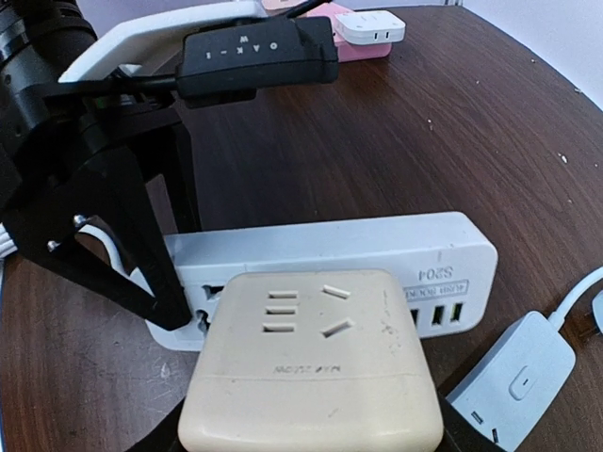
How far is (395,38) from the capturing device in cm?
27.6

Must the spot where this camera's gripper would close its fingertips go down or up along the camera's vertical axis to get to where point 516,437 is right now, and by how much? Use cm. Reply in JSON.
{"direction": "down", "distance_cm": 4.6}

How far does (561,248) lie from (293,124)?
0.238 meters

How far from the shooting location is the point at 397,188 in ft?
0.721

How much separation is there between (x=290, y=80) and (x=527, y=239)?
19.9 centimetres

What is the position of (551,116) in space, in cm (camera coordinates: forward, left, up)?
(26.6, -27.0, 11.8)

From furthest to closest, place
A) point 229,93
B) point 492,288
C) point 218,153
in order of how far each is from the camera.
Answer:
point 218,153 > point 492,288 > point 229,93

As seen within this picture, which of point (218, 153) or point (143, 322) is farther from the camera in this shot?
point (218, 153)

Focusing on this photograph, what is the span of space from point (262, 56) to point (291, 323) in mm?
75

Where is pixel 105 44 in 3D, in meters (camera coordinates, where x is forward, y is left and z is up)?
(0.077, 0.064, 0.057)

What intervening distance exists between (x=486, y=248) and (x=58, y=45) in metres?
0.185

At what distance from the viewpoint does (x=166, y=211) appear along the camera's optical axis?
22.0 centimetres

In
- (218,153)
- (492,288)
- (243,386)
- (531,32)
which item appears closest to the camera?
(243,386)

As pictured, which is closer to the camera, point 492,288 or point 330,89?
point 492,288

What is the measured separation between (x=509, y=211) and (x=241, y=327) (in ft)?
0.699

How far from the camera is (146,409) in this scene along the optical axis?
14.6cm

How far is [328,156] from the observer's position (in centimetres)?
24.0

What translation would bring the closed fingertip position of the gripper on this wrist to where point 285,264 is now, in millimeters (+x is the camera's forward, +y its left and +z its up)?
(24, 9, 40)

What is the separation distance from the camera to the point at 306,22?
0.278 ft

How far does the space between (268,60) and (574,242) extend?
247 millimetres

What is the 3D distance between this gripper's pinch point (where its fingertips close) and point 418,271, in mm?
59

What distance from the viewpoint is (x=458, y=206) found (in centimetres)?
20.9

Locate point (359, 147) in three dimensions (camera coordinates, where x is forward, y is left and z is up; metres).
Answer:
(0.243, -0.042, 0.060)

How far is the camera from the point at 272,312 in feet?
0.269

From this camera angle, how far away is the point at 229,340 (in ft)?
0.237

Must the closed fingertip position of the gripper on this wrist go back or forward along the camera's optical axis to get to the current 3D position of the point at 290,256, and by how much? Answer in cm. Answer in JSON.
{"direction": "forward", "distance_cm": 2.5}

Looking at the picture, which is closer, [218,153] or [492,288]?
[492,288]
